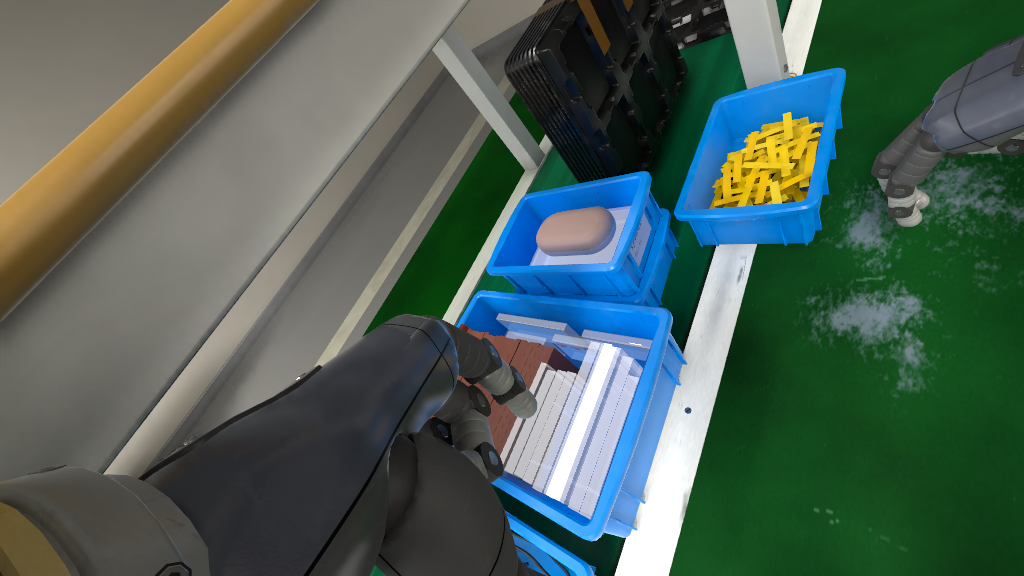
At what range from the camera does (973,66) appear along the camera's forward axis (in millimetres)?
248

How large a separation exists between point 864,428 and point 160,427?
4.42 m

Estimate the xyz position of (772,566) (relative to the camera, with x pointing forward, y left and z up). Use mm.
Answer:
(313, -201, -215)

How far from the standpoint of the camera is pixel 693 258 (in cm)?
51.1

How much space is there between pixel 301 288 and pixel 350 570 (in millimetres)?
4176

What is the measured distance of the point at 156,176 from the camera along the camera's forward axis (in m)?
0.12

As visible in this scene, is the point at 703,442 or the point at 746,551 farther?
the point at 703,442

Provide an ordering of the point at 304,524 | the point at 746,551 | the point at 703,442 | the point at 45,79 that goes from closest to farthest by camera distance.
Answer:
the point at 304,524
the point at 746,551
the point at 703,442
the point at 45,79

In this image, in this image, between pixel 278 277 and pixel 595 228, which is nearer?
pixel 595 228

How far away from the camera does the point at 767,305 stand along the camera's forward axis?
16.71 inches

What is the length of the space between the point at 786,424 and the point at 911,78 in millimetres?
441

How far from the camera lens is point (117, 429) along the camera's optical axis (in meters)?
0.11

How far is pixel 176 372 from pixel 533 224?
504 millimetres

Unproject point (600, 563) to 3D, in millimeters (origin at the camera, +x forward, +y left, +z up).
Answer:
(383, -84, -260)

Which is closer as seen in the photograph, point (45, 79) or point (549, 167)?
point (549, 167)

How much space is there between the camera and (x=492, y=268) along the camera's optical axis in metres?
0.53

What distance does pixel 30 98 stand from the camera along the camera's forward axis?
271.3 cm

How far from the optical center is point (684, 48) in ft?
2.60

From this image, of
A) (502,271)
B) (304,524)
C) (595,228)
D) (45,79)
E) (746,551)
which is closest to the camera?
(304,524)

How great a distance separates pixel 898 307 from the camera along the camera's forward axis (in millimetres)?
357

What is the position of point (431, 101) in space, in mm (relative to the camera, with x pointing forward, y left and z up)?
(4781, 949, 2198)

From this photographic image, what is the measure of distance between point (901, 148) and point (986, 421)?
204 mm

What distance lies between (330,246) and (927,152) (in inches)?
166.93
